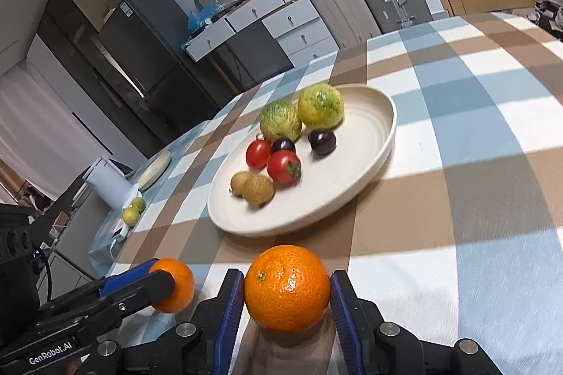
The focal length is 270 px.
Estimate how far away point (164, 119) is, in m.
2.602
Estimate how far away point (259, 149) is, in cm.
29.1
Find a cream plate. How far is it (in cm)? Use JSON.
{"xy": [331, 180], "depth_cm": 22.5}
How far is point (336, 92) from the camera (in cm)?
25.7
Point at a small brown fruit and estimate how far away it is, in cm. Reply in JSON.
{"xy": [257, 191], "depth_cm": 24.0}
